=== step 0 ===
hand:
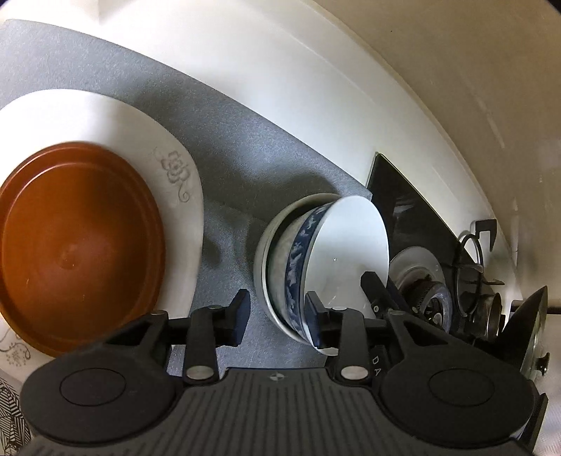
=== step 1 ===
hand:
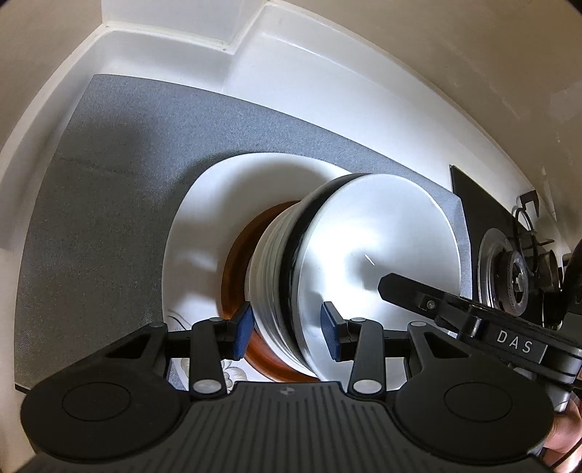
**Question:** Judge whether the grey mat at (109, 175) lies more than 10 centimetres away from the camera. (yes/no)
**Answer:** yes

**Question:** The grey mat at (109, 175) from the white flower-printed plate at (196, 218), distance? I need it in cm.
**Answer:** 9.5 centimetres

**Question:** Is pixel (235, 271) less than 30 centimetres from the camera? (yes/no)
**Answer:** yes

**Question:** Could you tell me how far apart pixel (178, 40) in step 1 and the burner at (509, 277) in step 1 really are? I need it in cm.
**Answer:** 54.6 centimetres

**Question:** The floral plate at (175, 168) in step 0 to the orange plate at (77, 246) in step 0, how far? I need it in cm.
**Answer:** 9.2 centimetres

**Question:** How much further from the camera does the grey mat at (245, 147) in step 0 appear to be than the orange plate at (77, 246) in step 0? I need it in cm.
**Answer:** 7.0 centimetres

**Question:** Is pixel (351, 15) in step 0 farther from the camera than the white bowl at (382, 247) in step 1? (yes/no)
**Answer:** yes

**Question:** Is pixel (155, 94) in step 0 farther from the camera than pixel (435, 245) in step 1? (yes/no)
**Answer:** yes

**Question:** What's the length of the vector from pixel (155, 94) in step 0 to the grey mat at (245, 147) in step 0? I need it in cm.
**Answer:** 9.4 centimetres

